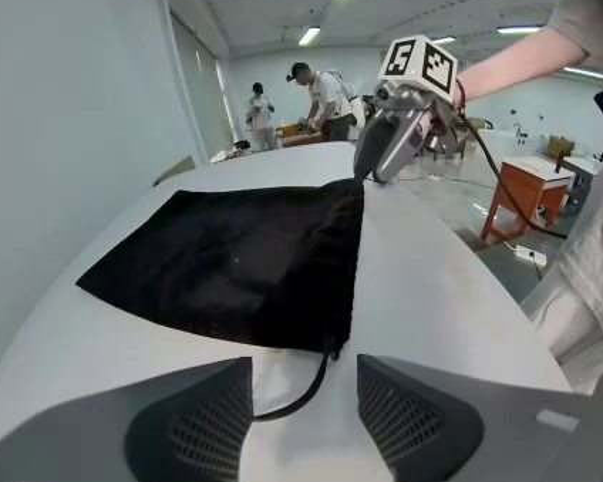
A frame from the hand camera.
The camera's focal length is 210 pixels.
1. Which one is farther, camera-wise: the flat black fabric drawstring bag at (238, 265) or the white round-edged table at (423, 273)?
The flat black fabric drawstring bag, it's more distant.
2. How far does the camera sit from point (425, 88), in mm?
It's roughly 202 mm from the lens.
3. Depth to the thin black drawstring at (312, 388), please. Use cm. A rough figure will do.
It's about 10 cm away.
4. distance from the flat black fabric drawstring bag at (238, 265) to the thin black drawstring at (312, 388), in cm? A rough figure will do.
That's roughly 13 cm.
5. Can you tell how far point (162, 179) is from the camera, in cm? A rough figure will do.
Close to 93 cm.
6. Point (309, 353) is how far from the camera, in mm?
122 mm from the camera.
